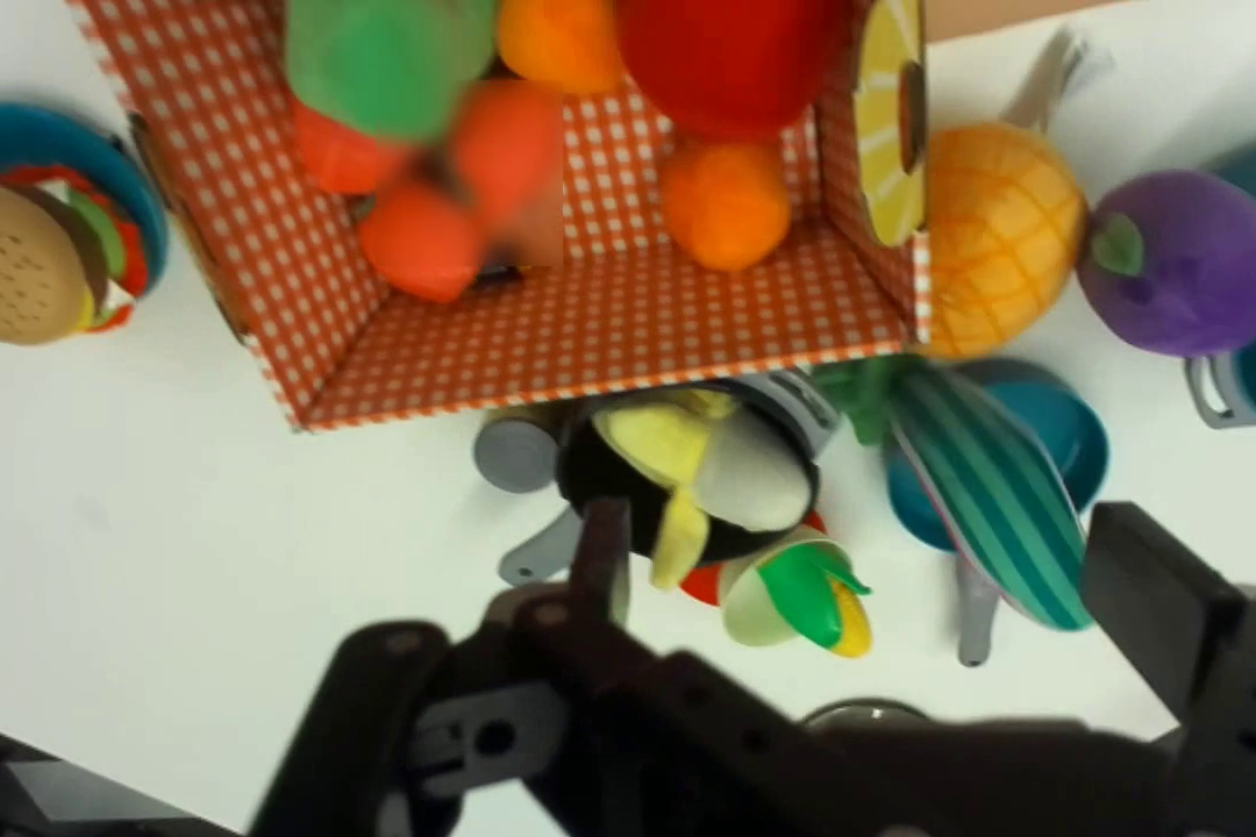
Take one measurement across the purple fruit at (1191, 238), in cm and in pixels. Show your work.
Actual span ≈ 6.8 cm
Edges: (1162, 354), (1208, 173)
Span in the image = √((1208 − 1162)² + (354 − 173)²) = 187 px
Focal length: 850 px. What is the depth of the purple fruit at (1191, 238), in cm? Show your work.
Distance from the camera = focal length × actual span ÷ span in the image = 850 × 6.8 ÷ 187 = 30.9 cm
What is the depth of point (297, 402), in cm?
35.2
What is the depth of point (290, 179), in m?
0.348
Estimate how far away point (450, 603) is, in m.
0.544
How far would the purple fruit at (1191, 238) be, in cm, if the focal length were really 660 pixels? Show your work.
Distance from the camera = focal length × actual span ÷ span in the image = 660 × 6.8 ÷ 187 = 24.0 cm
